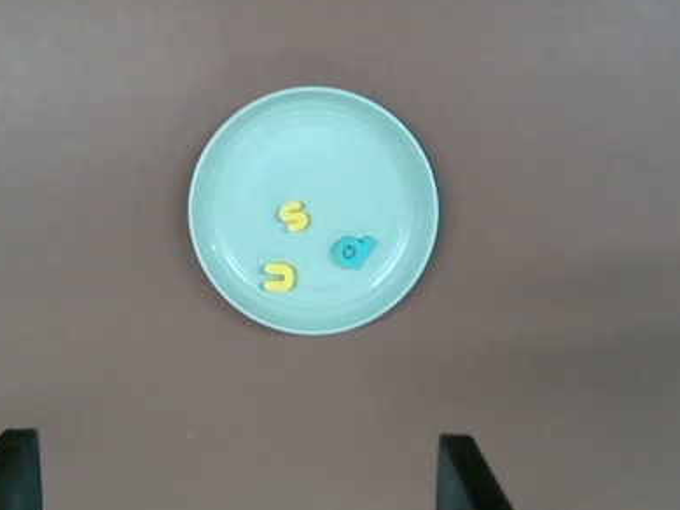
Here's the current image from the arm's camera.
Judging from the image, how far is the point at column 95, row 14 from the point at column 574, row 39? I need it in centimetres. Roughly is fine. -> roughly 39 centimetres
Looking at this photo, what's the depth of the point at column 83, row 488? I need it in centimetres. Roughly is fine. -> roughly 60 centimetres
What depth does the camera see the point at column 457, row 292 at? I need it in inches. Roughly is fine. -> roughly 23 inches
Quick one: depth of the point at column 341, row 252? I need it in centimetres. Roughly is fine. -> roughly 56 centimetres
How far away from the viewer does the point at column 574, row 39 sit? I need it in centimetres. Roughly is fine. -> roughly 55 centimetres
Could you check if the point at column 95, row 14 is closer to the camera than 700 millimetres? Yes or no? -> yes
